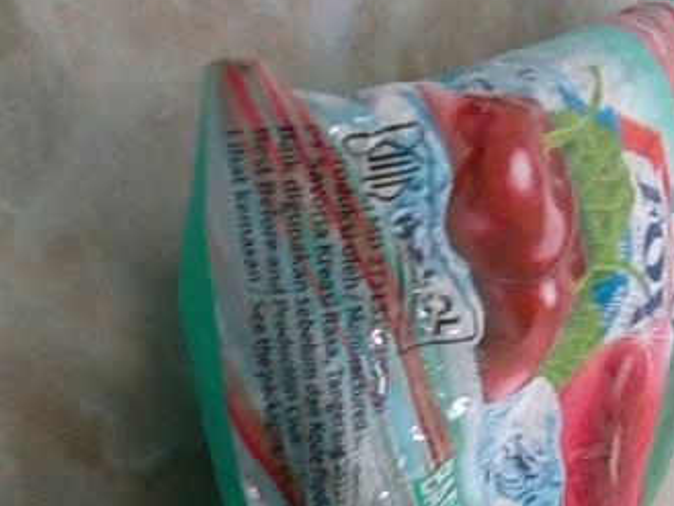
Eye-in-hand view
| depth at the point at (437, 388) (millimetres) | 81 |
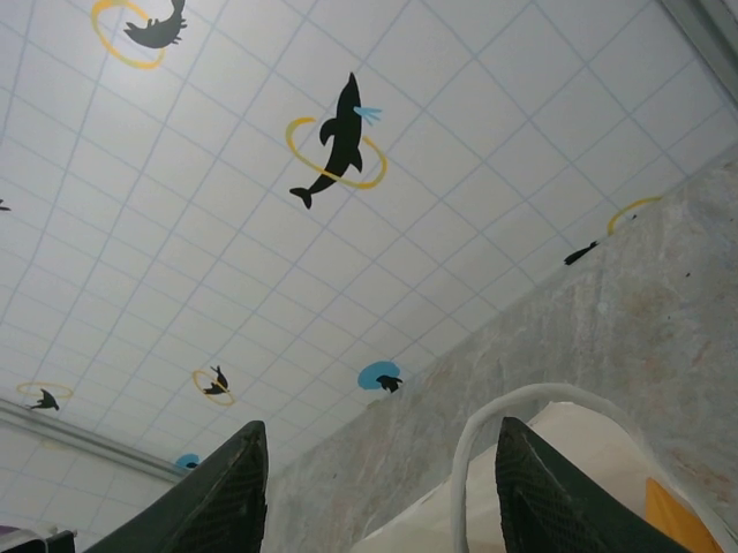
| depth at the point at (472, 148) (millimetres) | 538 |
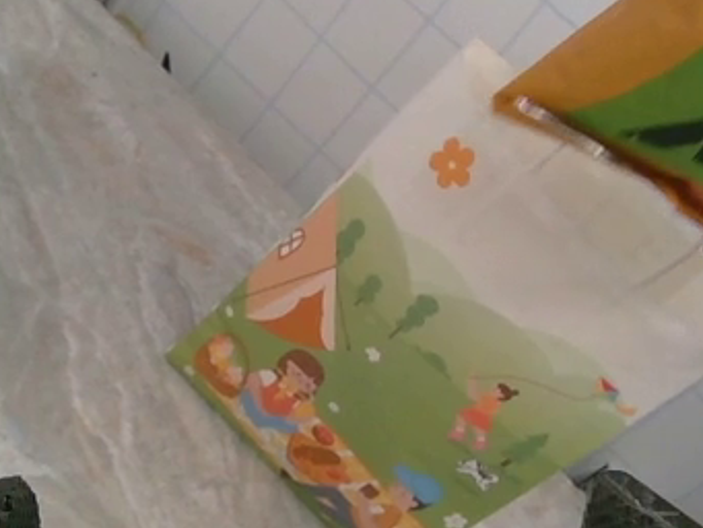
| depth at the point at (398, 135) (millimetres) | 427 |
